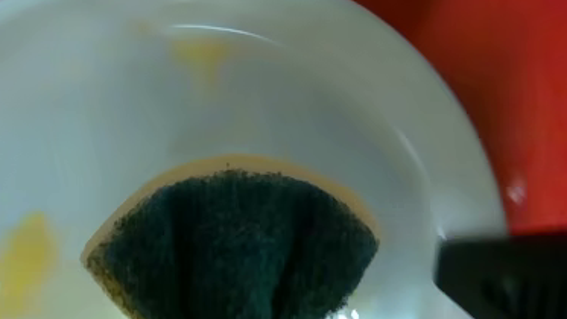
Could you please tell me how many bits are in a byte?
Eight bits

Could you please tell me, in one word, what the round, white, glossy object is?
Plate

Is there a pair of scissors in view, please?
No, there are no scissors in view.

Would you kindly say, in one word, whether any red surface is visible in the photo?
Yes

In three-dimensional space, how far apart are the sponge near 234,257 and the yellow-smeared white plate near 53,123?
About 6.0 cm, straight-line.

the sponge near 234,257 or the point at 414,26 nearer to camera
I'd say the sponge near 234,257.

